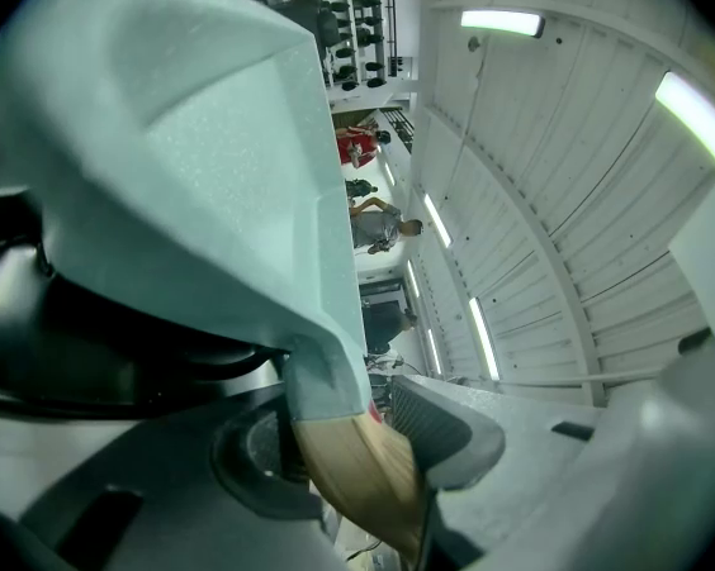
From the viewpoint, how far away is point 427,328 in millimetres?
4893

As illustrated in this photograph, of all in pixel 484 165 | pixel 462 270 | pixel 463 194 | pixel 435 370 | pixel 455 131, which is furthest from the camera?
pixel 435 370

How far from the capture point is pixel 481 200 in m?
2.450

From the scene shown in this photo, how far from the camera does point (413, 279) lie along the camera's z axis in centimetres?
529.0

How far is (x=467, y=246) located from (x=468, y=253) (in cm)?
13.8

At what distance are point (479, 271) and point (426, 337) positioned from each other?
2538 millimetres

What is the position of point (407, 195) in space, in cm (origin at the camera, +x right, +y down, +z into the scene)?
(130.8, -234.9, 465.4)

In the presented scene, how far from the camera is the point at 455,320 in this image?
4076mm

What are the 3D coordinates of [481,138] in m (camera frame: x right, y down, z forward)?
(1.704, -2.020, 1.985)

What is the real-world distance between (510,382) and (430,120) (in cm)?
497.0

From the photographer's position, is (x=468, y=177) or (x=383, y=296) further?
(x=383, y=296)

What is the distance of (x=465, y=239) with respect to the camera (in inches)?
123.56

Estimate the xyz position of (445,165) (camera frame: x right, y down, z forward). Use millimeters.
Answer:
(1677, -2287, 3115)

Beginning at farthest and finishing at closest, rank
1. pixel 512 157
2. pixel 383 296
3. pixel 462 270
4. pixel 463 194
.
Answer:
1. pixel 383 296
2. pixel 462 270
3. pixel 463 194
4. pixel 512 157

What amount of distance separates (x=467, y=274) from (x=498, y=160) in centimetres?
202.5

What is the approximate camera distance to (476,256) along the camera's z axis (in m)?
2.924

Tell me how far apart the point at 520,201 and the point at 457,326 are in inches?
119.55

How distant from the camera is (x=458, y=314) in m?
3.904

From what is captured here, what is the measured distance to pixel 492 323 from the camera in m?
2.697

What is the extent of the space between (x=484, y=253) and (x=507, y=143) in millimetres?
1593

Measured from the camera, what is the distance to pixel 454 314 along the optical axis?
409.5 centimetres

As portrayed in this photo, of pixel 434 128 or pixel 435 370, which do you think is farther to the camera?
pixel 435 370
